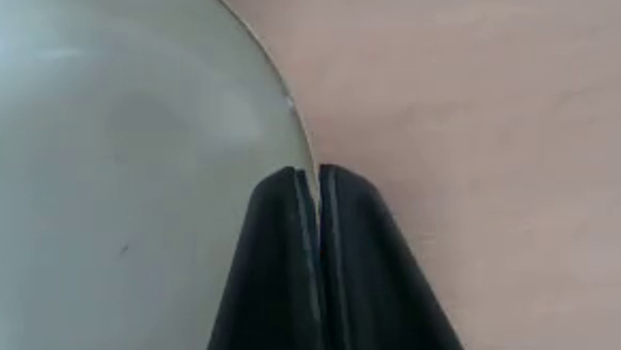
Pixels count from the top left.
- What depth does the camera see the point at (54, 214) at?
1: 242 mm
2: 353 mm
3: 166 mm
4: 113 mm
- 3: 166 mm
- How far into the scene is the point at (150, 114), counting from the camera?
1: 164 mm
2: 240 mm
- 1: 164 mm
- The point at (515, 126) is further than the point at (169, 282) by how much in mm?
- 28 mm.
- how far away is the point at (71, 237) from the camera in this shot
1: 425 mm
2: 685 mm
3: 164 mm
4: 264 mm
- 3: 164 mm
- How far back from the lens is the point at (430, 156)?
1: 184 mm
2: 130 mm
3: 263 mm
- 1: 184 mm
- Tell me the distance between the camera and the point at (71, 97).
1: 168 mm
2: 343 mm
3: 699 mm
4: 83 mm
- 1: 168 mm
